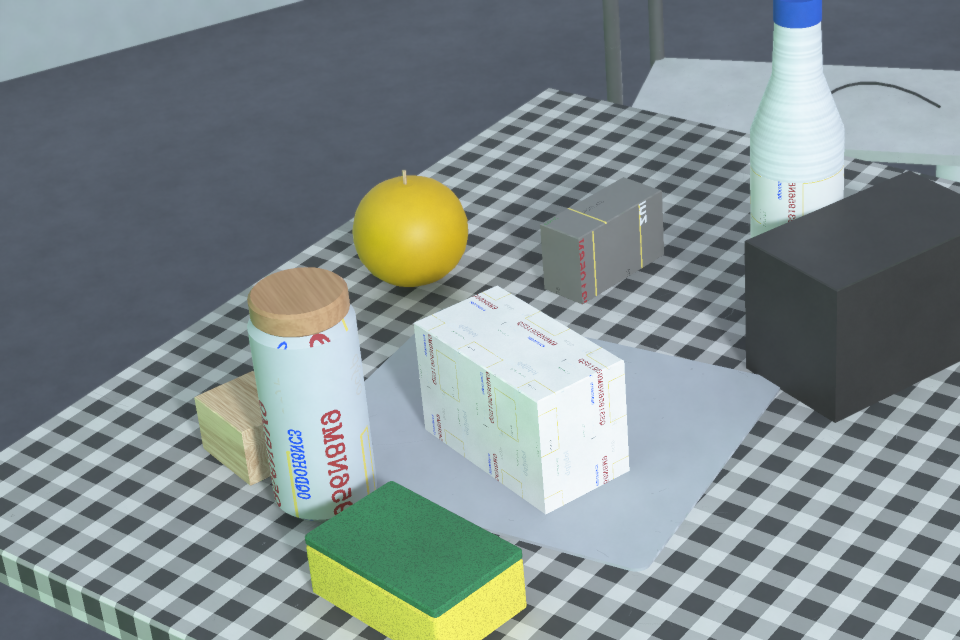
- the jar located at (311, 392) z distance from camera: 1.14 m
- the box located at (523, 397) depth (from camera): 1.15 m
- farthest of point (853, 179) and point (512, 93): Point (512, 93)
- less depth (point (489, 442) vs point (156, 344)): Point (489, 442)
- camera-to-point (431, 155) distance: 3.33 m
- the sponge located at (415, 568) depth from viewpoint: 1.09 m
